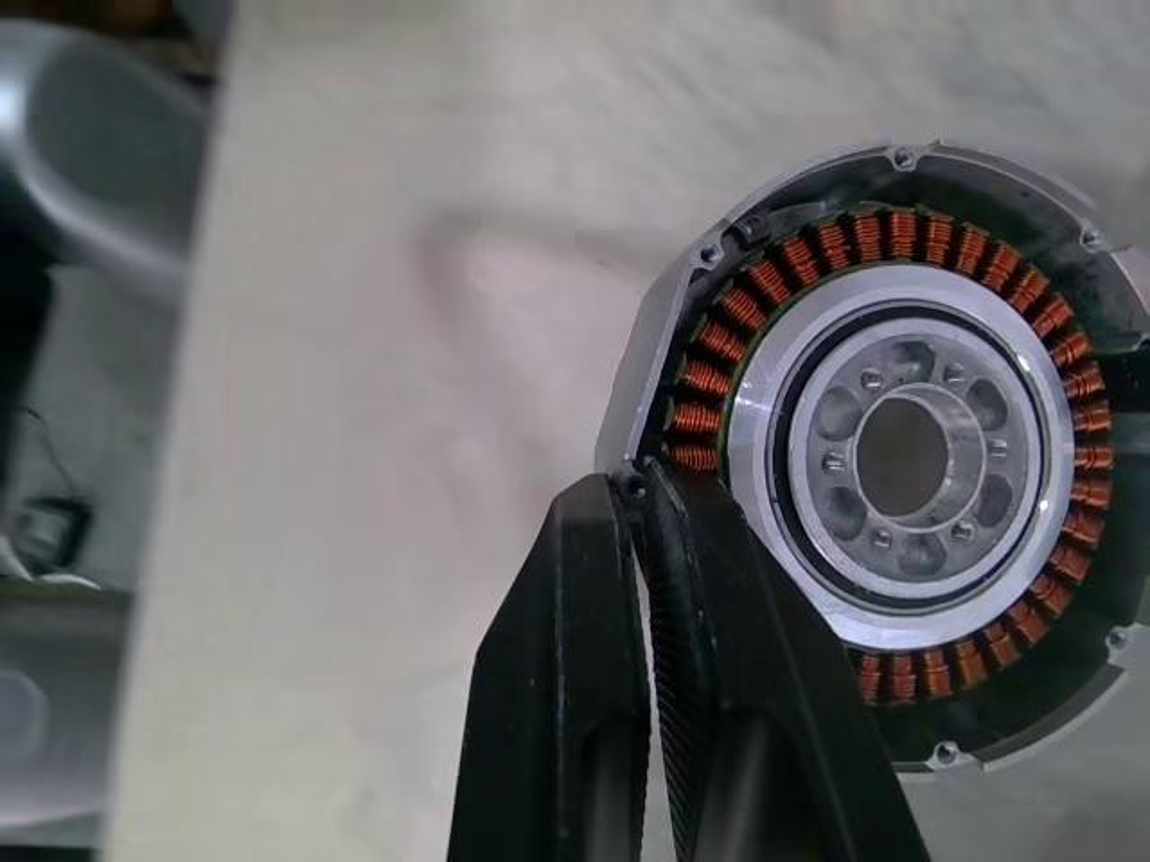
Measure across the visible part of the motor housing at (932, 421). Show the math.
Physical span ~ 8.7 cm
Edges: (727, 219), (1138, 623)
Apparent span = sqrt((1138 - 727)**2 + (623 - 219)**2) = 576 px
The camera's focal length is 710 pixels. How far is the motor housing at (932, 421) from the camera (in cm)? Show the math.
Distance from the camera = focal length * physical span / apparent span = 710 * 8.7 / 576 = 10.7 cm
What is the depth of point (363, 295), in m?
0.158
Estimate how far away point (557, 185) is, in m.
0.162
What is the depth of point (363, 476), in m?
0.154
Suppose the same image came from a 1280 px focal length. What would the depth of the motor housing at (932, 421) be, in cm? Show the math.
Distance from the camera = focal length * physical span / apparent span = 1280 * 8.7 / 576 = 19.3 cm
